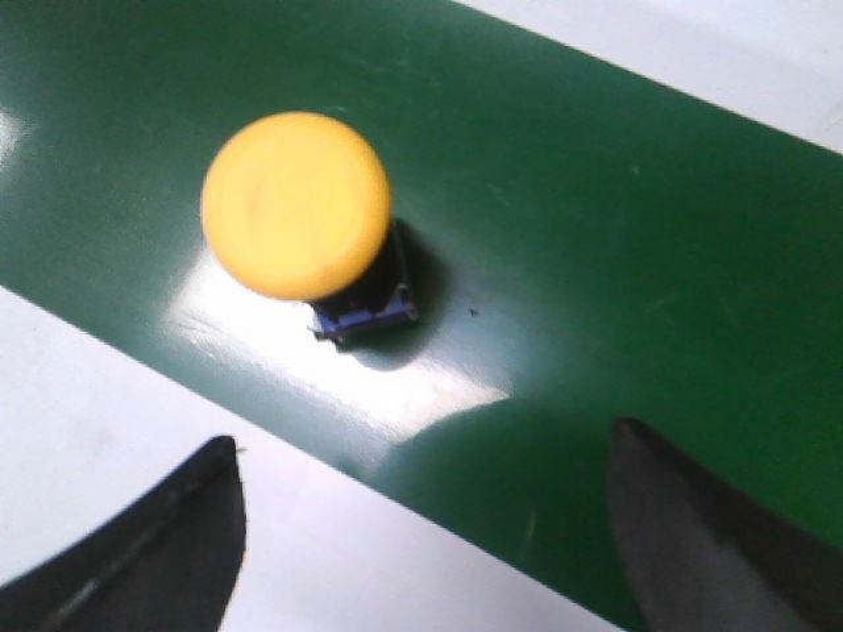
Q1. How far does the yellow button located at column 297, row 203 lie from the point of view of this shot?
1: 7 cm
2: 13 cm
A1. 2: 13 cm

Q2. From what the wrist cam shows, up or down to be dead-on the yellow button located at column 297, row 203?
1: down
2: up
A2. 2: up

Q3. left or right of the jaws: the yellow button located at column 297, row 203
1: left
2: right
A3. 1: left

